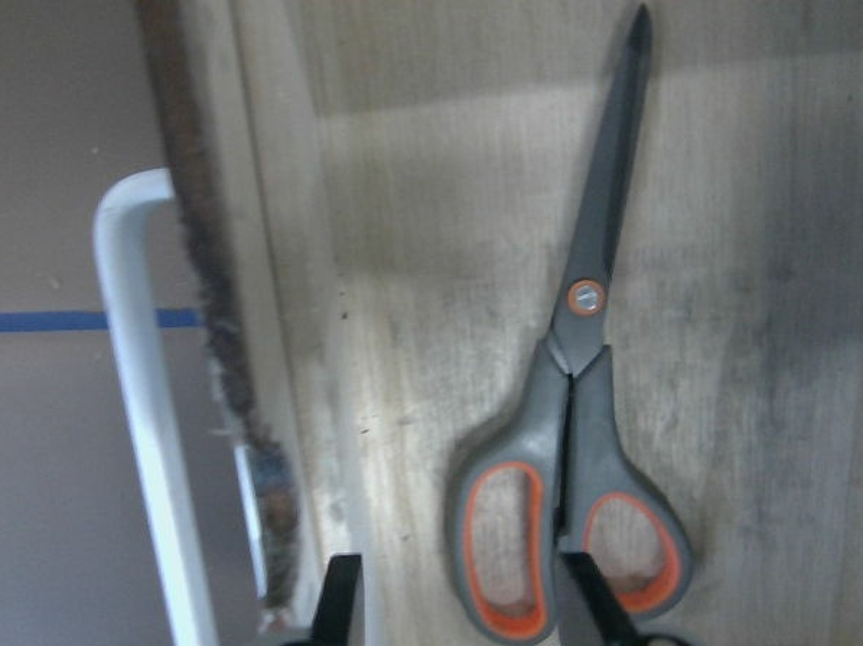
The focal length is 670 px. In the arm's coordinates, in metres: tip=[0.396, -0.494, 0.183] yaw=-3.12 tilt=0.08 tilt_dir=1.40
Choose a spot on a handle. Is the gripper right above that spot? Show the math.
Handle: pixel (527, 446)
Going straight down, the gripper lands at: (450, 496)
Error right in the picture ≈ 0.024 m
Error up in the picture ≈ 0.018 m
Picture right, in the arm's axes = (cos(yaw), sin(yaw)) = (cos(-3.12), sin(-3.12)) = (-1.000, -0.022)
Picture up, in the arm's axes = (-sin(yaw), cos(yaw)) = (0.022, -1.000)
Move = error right · picture right + error up · picture up = 0.024 · (-1.000, -0.022) + 0.018 · (0.022, -1.000) = (-0.024, -0.019) m
Target = tip + move = (0.396, -0.494) + (-0.024, -0.019) = (0.372, -0.513) m
Distance to move = √((-0.024)² + (-0.019)²) = 0.031 m
Lined up (within 0.02 m)? 0.031 ≥ 0.02, so no
